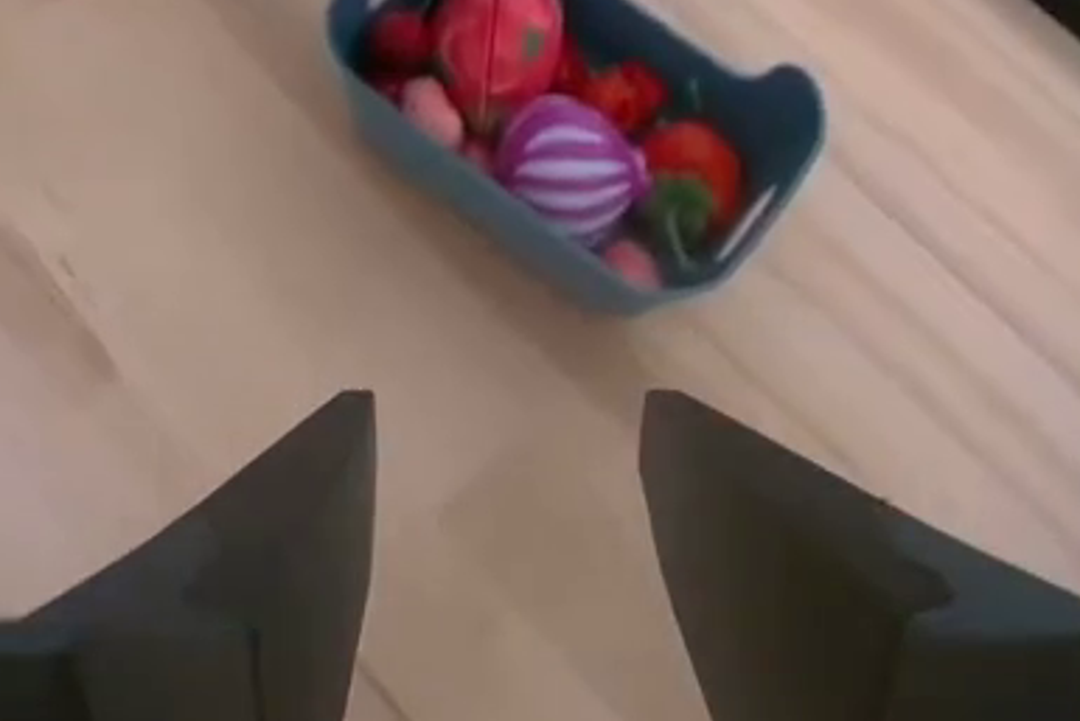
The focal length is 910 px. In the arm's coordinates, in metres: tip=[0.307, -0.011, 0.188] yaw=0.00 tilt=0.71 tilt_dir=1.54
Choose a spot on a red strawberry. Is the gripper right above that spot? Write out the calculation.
Red strawberry: pixel (396, 32)
Going straight down, the gripper lands at: (450, 534)
Error right in the image ≈ -0.021 m
Error up in the image ≈ 0.168 m
Image right, in the arm's axes = (cos(yaw), sin(yaw)) = (cos(0.00), sin(0.00)) = (1.000, 0.000)
Image up, in the arm's axes = (-sin(yaw), cos(yaw)) = (0.000, 1.000)
Move = error right × image right + error up × image up = -0.021 × (1.000, 0.000) + 0.168 × (0.000, 1.000) = (-0.021, 0.168) m
Goal = tip + move = (0.307, -0.011) + (-0.021, 0.168) = (0.286, 0.157) m
Distance to move = √((-0.021)² + 0.168²) = 0.169 m
Lined up (within 0.02 m)? 0.169 ≥ 0.02, so no
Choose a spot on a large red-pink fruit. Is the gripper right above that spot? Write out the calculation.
Large red-pink fruit: pixel (495, 23)
Going straight down, the gripper lands at: (450, 534)
Error right in the image ≈ 0.013 m
Error up in the image ≈ 0.166 m
Image right, in the arm's axes = (cos(yaw), sin(yaw)) = (cos(0.00), sin(0.00)) = (1.000, 0.000)
Image up, in the arm's axes = (-sin(yaw), cos(yaw)) = (0.000, 1.000)
Move = error right × image right + error up × image up = 0.013 × (1.000, 0.000) + 0.166 × (0.000, 1.000) = (0.013, 0.166) m
Goal = tip + move = (0.307, -0.011) + (0.013, 0.166) = (0.320, 0.155) m
Distance to move = √(0.013² + 0.166²) = 0.167 m
Lined up (within 0.02 m)? 0.167 ≥ 0.02, so no
